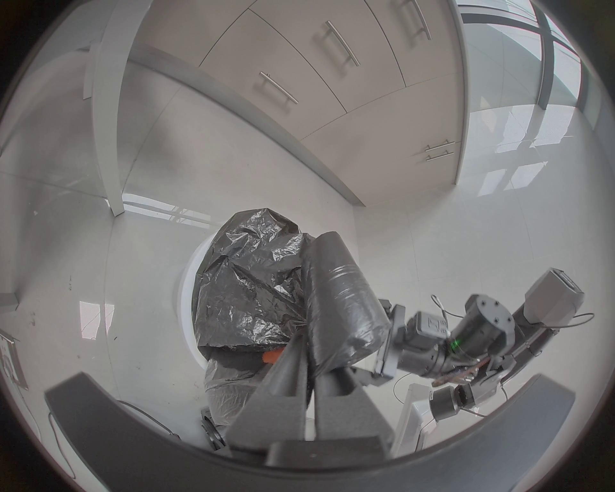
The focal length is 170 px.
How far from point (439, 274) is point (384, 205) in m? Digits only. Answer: 0.610
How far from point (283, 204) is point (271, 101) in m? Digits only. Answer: 0.379
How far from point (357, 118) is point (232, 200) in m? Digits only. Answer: 0.530
